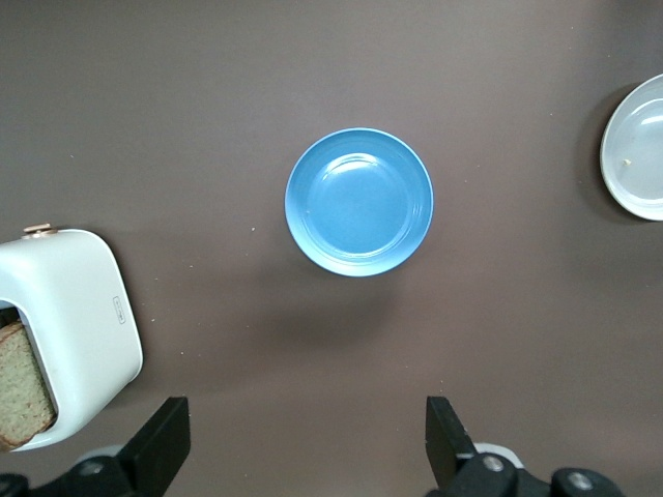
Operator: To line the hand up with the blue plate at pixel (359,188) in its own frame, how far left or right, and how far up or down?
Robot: Right by 4.4 cm; up by 11.5 cm.
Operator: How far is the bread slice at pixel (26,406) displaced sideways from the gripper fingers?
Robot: Left by 30.1 cm.
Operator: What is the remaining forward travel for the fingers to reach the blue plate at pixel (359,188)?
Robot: Around 39.9 cm.
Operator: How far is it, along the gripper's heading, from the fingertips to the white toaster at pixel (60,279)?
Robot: Around 27.4 cm.
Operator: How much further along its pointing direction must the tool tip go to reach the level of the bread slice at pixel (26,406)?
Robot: Around 22.7 cm.
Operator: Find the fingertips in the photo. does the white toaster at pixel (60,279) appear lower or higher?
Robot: Higher.
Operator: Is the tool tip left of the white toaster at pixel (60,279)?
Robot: Nope.
